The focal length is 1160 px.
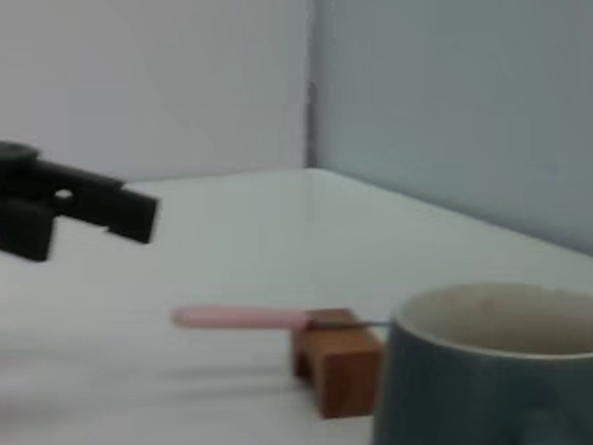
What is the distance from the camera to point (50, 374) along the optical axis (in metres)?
0.55

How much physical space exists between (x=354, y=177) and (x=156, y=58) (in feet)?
0.66

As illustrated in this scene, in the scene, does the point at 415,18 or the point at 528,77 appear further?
the point at 415,18

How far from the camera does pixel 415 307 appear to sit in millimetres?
381

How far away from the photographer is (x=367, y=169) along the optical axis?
3.316ft

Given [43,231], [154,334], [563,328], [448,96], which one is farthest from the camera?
[448,96]

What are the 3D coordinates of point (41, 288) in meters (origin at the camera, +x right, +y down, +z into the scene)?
(-0.147, 0.038, 0.686)

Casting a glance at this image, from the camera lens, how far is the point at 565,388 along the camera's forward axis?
1.063ft

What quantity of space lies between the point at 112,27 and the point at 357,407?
1.747 feet

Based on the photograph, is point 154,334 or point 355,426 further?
point 154,334

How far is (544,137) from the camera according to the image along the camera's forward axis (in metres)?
0.82

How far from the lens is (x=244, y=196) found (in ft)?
3.10

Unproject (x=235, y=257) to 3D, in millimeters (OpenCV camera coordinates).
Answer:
(-40, 23, 759)

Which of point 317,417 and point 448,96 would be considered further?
point 448,96

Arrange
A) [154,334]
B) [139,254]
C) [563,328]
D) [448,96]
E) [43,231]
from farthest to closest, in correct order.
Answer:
1. [448,96]
2. [139,254]
3. [154,334]
4. [43,231]
5. [563,328]

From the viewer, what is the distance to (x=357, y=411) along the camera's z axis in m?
0.51

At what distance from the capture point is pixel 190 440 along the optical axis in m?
0.48

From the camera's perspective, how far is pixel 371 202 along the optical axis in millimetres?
945

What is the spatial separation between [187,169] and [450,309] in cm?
64.1

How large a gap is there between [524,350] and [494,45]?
0.49 meters

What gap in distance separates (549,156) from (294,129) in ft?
1.00

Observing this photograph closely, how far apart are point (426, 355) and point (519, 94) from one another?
52.6 centimetres

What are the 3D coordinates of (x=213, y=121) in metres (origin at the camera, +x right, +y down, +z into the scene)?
(-0.071, -0.088, 1.014)
